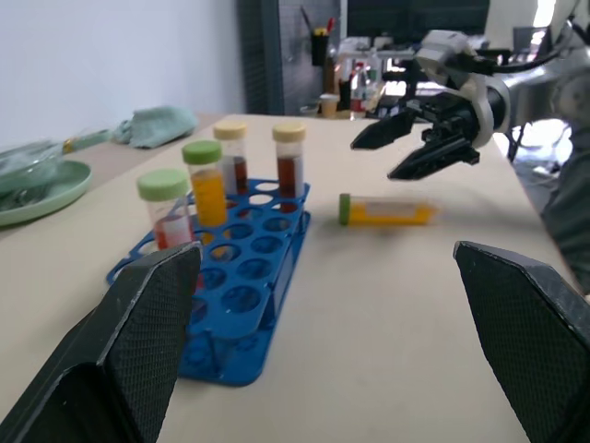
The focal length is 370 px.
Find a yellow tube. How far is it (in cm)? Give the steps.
Pixel: (386, 209)
Endpoints: (338, 209), (436, 211)
Apparent size = sqrt((436 - 338)^2 + (211 - 209)^2) = 98 px
Actual size: about 10.9 cm
Depth = focal length * actual size / apparent size = 370 * 10.9 / 98 = 41.2 cm
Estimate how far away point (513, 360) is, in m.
0.076
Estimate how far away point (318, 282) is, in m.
0.330
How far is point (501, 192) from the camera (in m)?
0.481
